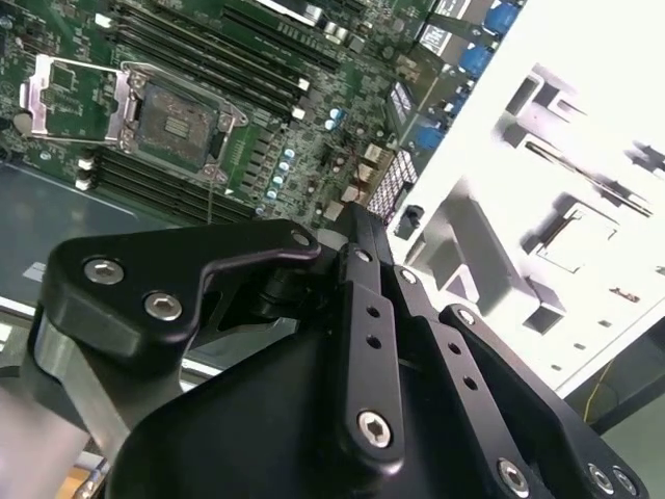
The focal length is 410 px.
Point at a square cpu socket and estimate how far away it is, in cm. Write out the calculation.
Pixel: (177, 125)
Opposite edges: (139, 116), (209, 141)
Apparent size = √((209 − 139)² + (141 − 116)²) = 74 px
Actual size ≈ 5.8 cm
Depth = focal length × actual size ÷ apparent size = 410 × 5.8 ÷ 74 = 32.1 cm
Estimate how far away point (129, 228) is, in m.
0.357
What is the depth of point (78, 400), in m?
0.072
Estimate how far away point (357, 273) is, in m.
0.112
